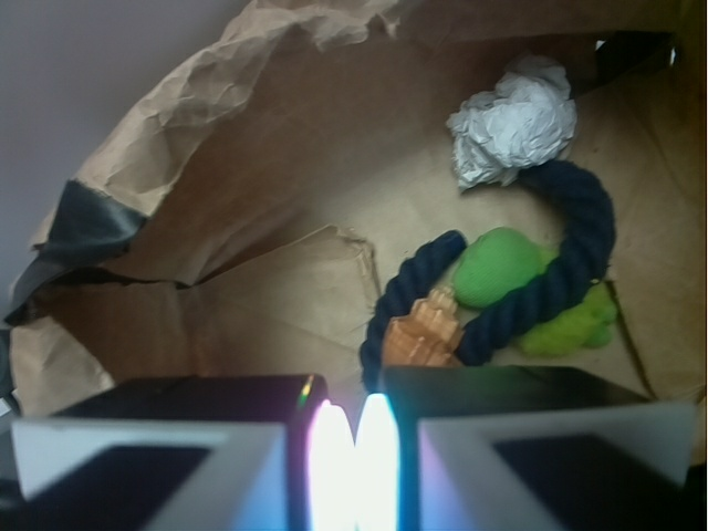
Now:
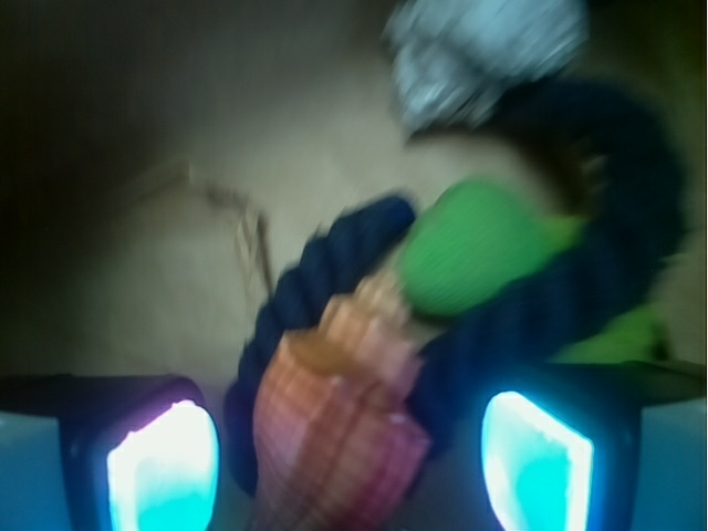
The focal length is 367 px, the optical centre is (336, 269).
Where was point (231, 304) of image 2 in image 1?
[357, 300]
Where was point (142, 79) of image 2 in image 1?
[301, 170]
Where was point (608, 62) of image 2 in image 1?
[609, 123]
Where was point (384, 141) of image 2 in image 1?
[447, 193]
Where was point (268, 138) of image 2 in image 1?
[373, 195]
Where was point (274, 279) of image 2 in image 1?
[382, 285]
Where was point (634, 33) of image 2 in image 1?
[631, 98]
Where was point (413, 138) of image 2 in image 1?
[466, 191]
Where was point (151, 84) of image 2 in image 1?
[305, 172]
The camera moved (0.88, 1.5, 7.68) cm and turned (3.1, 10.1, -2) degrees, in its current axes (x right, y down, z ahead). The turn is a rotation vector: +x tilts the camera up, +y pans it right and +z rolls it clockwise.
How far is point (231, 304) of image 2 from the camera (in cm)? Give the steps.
Match in image 1: (357, 300)
Lens distortion: small
Without the rotation = (357, 300) rotated by (-3.1, -10.1, 2) degrees = (291, 320)
Shift in x = 291 - 231 = 60 px
Pixels from centre = 291 - 336 = -45 px
Depth = (focal length * move right - pixels from centre * move ahead) / shift = (367 * 0.88 - (-45) * 7.68) / 60 = (322.96 - (-345.6)) / 60 = 668.56 / 60 = 11.1 cm
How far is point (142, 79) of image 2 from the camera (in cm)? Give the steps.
Match in image 1: (301, 170)
Lens distortion: too large to triangulate
Estimated depth ~ 10.3 cm
